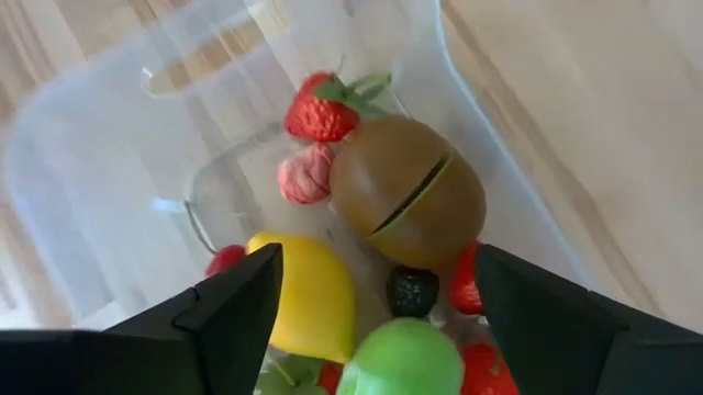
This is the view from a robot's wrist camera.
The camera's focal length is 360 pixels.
Input: Tell which is farther away: the brown kiwi @ (409, 191) or the strawberry @ (321, 110).
Output: the strawberry
Input: Tell which is farther away: point (452, 336) or the yellow lemon @ (313, 295).
Output: point (452, 336)
Input: Tell which is farther away: point (445, 289) or point (405, 223).
Output: point (445, 289)
